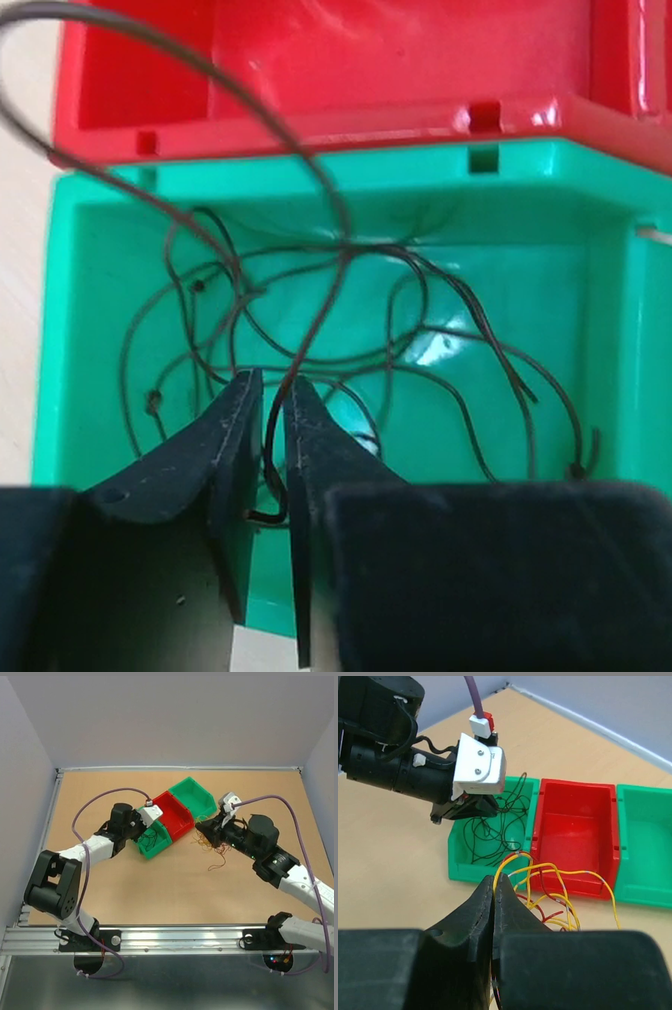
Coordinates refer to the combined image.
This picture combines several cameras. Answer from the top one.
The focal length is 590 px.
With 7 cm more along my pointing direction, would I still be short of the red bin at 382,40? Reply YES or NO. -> YES
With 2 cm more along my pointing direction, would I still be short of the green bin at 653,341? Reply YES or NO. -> NO
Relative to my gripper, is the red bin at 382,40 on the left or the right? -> right
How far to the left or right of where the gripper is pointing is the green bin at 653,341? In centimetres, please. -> right: 9.8 cm
